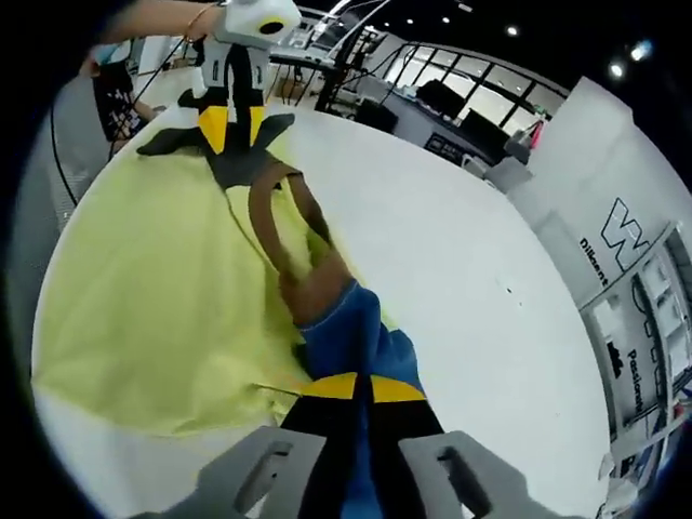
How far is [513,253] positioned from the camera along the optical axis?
11.70 inches

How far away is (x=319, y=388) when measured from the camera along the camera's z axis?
0.291 feet

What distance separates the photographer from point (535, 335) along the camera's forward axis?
171 millimetres

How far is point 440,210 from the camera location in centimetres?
39.3

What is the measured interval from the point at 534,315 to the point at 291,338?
9.75 inches

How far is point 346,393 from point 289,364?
0.06 meters

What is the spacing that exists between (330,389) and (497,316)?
0.603ft

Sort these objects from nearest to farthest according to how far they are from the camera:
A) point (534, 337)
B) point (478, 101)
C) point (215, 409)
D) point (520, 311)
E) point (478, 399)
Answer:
1. point (215, 409)
2. point (478, 399)
3. point (534, 337)
4. point (520, 311)
5. point (478, 101)

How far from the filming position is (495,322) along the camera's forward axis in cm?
18.6

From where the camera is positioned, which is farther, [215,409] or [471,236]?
[471,236]

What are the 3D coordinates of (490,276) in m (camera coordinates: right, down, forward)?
(0.163, 0.009, 0.244)

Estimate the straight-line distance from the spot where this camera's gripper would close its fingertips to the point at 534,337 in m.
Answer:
0.17

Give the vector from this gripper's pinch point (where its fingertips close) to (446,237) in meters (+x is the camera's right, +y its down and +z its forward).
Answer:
(0.118, -0.101, 0.182)

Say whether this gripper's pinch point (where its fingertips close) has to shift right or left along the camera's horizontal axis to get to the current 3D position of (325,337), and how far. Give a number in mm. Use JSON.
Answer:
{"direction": "left", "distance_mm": 29}

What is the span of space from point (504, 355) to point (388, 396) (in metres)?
0.14

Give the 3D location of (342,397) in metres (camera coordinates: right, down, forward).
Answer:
(-0.006, 0.052, 0.082)

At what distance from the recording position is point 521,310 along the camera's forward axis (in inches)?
7.84

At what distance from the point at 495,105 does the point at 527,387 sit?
2.65 m

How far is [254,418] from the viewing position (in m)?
0.11

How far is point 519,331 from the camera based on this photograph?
0.577ft

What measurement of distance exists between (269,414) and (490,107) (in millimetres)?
2748

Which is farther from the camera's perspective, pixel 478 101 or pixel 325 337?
pixel 478 101

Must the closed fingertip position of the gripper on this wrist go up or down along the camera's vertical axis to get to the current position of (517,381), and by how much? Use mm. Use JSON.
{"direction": "down", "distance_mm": 34}

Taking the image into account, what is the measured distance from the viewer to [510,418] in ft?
0.35

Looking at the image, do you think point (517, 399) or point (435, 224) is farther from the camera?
point (435, 224)

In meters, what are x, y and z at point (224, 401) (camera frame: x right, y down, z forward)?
(-0.081, 0.082, 0.106)

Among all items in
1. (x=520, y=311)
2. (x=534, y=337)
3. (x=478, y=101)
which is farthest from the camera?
(x=478, y=101)
